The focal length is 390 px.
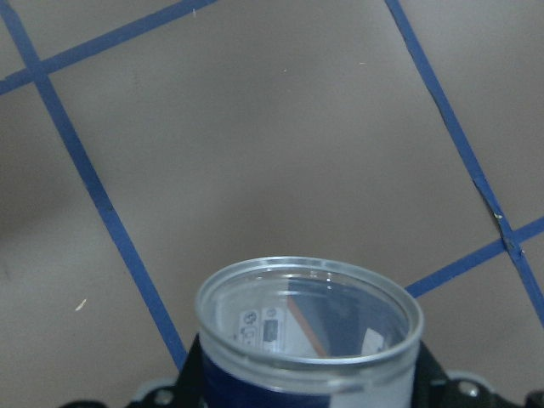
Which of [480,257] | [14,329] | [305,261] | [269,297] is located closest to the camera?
[269,297]

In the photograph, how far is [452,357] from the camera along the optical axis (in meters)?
0.275

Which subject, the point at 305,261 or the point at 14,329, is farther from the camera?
the point at 14,329

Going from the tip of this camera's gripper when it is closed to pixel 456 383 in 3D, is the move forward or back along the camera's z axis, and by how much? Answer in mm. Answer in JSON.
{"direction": "back", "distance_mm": 51}

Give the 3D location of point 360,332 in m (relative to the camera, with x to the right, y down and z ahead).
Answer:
(0.040, 0.059, 0.181)

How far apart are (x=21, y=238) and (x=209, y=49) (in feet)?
0.567

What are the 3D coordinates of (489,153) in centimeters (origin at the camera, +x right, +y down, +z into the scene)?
(15.4, -3.7, 28.1)

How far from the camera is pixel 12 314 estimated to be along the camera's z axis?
25.0 cm

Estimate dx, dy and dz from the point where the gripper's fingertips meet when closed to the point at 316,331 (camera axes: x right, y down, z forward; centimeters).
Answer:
(0.7, -0.1, 1.8)

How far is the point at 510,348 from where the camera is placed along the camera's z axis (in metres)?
0.279

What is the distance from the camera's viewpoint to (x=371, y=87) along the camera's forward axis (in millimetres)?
274

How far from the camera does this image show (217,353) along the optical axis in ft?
0.425

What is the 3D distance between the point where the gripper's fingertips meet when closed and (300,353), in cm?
1.4

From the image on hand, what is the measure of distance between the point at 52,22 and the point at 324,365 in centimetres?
26.8

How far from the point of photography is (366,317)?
185mm

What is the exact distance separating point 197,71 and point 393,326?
0.198 m

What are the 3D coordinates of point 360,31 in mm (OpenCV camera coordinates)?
(61, -121, 274)

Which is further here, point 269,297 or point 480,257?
point 480,257

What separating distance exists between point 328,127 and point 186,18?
0.120m

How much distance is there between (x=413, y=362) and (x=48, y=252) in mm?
227

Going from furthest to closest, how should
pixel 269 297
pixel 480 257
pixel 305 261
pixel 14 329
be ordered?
1. pixel 480 257
2. pixel 14 329
3. pixel 305 261
4. pixel 269 297

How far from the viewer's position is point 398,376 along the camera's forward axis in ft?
0.434

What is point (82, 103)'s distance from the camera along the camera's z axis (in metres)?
0.257

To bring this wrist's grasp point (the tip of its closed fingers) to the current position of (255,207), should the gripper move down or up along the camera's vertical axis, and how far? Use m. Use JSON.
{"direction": "up", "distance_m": 0.056}

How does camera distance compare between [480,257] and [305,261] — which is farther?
[480,257]

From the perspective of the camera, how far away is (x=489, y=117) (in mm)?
281

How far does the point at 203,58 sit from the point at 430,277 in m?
0.216
